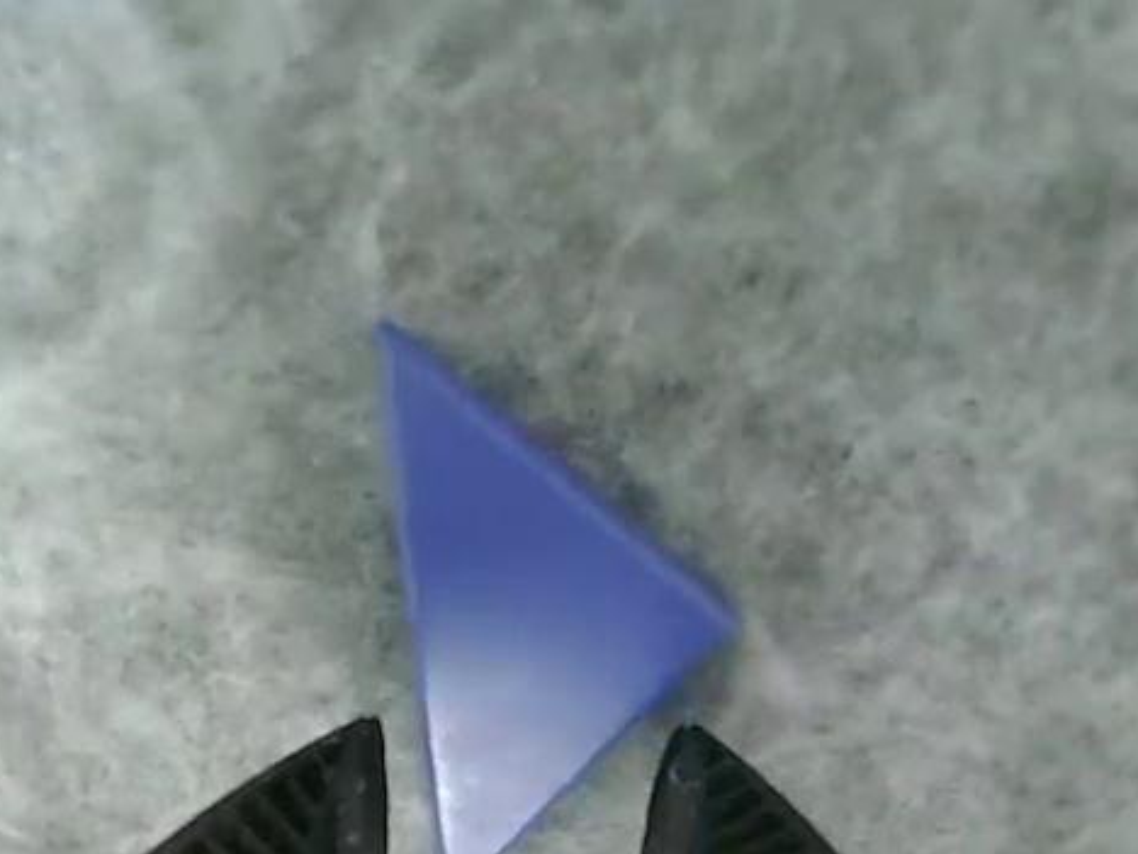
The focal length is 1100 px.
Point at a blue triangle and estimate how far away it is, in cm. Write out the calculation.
Pixel: (555, 621)
Opposite edges: (410, 610), (689, 572)
Apparent span = √((689 - 410)² + (610 - 572)²) = 282 px
Real span ≈ 2.9 cm
Distance from the camera = focal length × real span / apparent span = 1100 × 2.9 / 282 = 11.3 cm
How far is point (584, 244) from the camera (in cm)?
11.0
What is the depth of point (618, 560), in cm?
11.2
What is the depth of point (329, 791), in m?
0.11
